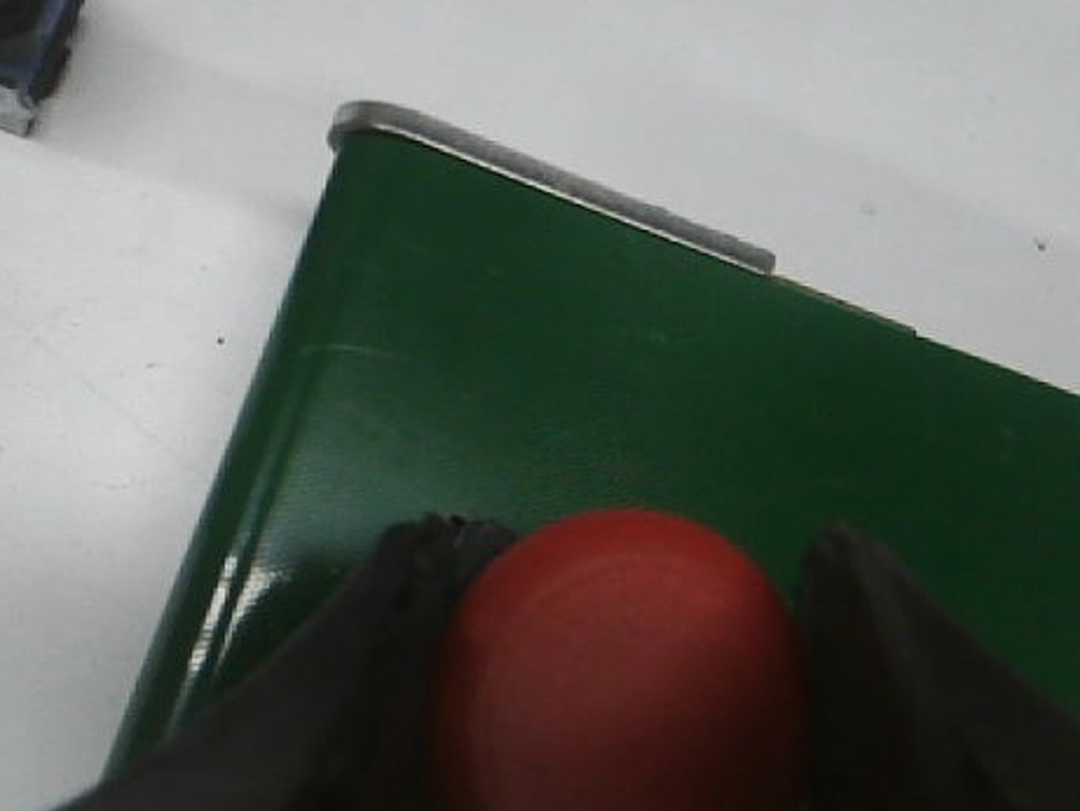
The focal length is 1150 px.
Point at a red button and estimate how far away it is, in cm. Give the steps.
Pixel: (621, 716)
Opposite edges: (432, 730), (804, 730)
Span in the image = 804 - 432 = 372 px
Real span ~ 3.6 cm
Depth = focal length * real span / span in the image = 1150 * 3.6 / 372 = 11.1 cm
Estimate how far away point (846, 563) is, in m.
0.11
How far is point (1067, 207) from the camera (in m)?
0.33
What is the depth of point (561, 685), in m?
0.11
